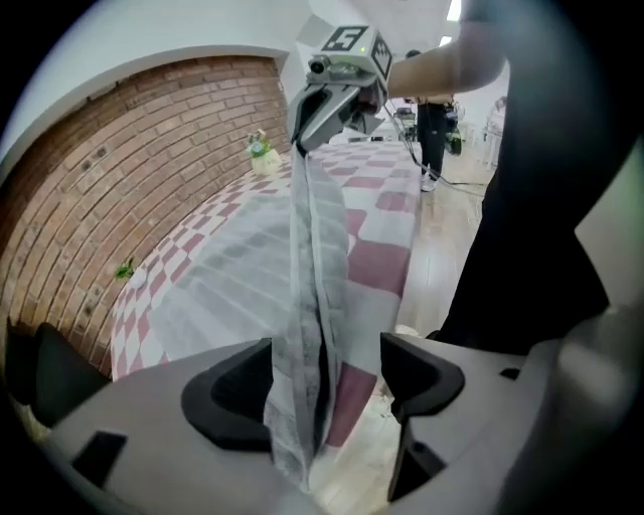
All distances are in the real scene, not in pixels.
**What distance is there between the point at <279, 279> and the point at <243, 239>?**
About 13.6 cm

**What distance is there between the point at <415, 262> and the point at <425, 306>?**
About 37.0 cm

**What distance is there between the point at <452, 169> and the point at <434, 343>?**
About 339.5 cm

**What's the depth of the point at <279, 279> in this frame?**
About 18.1 cm

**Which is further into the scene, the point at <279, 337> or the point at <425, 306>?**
The point at <425, 306>

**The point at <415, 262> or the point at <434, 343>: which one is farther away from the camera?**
The point at <415, 262>

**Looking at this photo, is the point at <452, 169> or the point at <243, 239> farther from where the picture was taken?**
The point at <452, 169>

